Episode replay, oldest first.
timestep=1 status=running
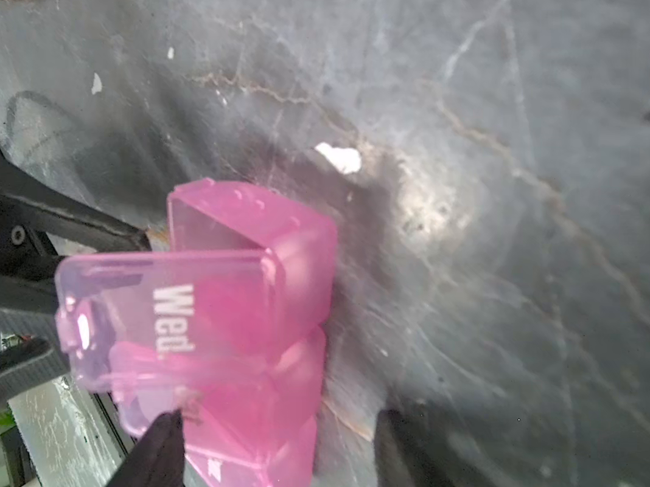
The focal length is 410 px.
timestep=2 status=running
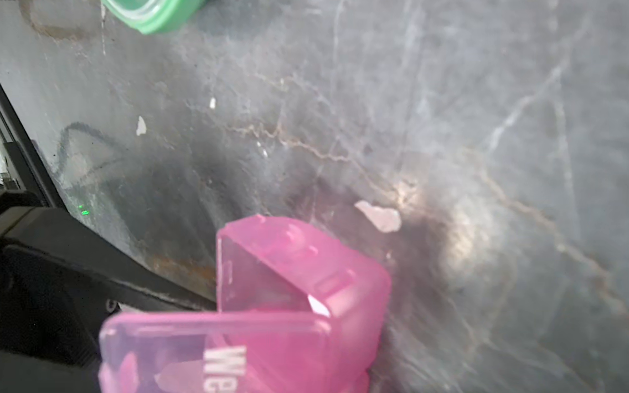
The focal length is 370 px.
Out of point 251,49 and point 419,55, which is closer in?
point 419,55
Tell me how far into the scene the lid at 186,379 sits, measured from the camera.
73 millimeters
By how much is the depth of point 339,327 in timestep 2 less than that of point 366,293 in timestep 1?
21 millimeters
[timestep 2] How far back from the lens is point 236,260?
88 millimeters
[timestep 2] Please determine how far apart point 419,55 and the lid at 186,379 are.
74 millimeters
